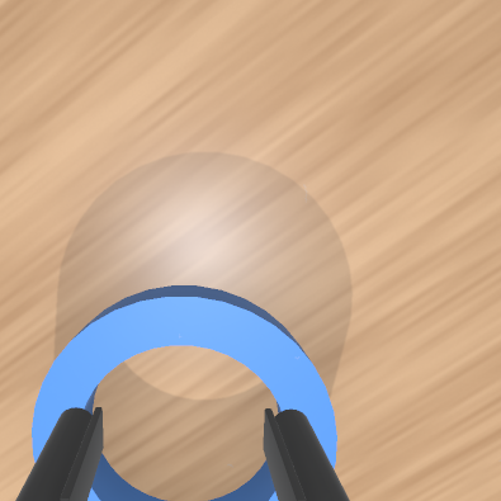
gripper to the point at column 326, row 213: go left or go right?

right

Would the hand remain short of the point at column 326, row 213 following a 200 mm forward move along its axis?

no

